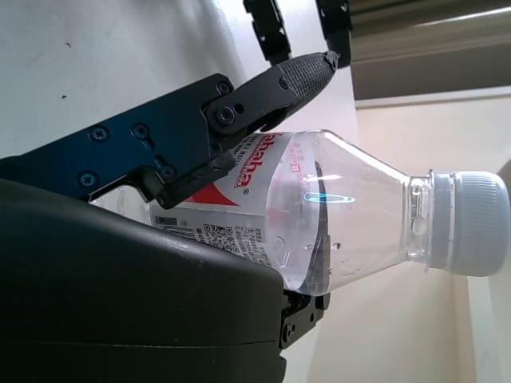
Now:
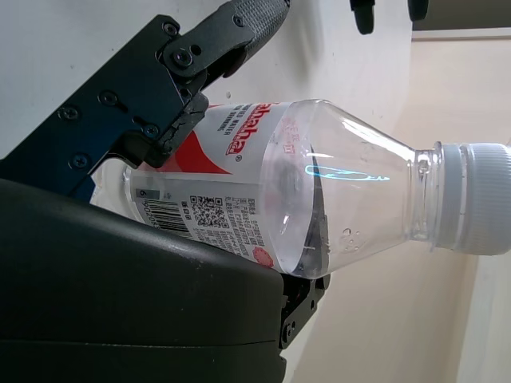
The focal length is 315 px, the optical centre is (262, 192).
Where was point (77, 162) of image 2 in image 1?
on the gripper
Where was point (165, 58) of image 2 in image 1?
moved
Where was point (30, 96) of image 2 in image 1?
out of view
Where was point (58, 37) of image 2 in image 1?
out of view
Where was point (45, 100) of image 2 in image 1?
out of view
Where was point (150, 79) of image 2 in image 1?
moved
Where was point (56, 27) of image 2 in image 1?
out of view
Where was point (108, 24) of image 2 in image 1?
out of view
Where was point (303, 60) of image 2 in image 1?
hidden
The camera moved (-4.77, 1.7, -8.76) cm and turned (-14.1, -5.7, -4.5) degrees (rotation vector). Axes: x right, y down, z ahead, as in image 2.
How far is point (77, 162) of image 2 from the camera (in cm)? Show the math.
Match in image 1: it moves with the camera, so can't triangulate
Estimated depth ≈ 6.9 cm
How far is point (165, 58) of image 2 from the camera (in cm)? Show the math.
Match in image 1: it moved, so can't triangulate
Estimated depth ≈ 7.9 cm
